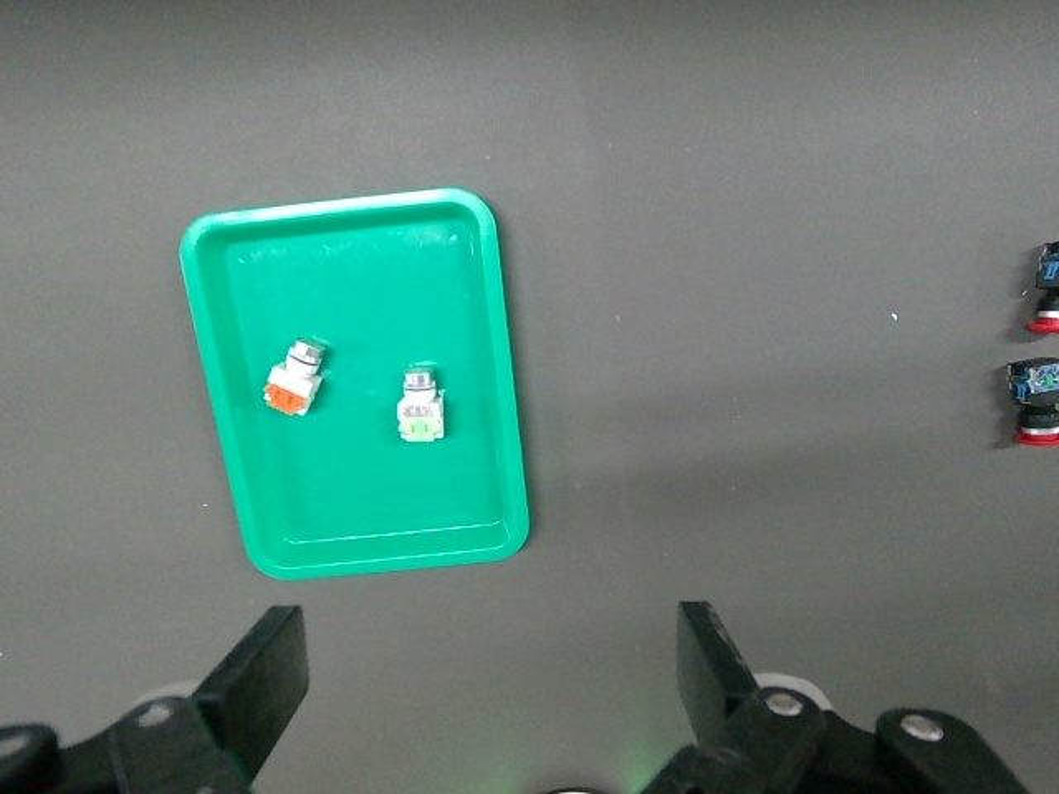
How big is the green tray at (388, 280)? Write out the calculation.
True span ≈ 33.3 cm
Opposite edges: (334, 200), (374, 572)
Apparent span = √((374 - 334)² + (572 - 200)²) = 374 px
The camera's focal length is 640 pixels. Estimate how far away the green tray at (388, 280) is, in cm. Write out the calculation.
Distance from the camera = focal length · true span / apparent span = 640 · 33.3 / 374 = 57.0 cm
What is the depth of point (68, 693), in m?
0.658
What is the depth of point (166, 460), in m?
0.598
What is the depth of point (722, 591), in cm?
63.6
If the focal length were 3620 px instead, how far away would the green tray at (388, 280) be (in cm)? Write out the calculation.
Distance from the camera = focal length · true span / apparent span = 3620 · 33.3 / 374 = 322.3 cm
